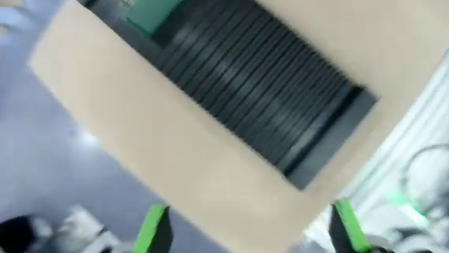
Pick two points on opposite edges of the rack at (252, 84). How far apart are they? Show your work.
Physical span ≈ 17.1 cm
Edges: (188, 95), (261, 7)
Span in the image = √((261 - 188)² + (95 - 7)²) = 114 px
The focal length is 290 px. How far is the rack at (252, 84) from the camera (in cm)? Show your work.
Depth = focal length × physical span / span in the image = 290 × 17.1 / 114 = 43.5 cm
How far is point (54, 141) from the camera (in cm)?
138.5
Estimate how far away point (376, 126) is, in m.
0.432
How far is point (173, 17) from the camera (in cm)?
40.3
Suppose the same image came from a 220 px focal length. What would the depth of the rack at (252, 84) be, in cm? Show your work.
Depth = focal length × physical span / span in the image = 220 × 17.1 / 114 = 33.0 cm
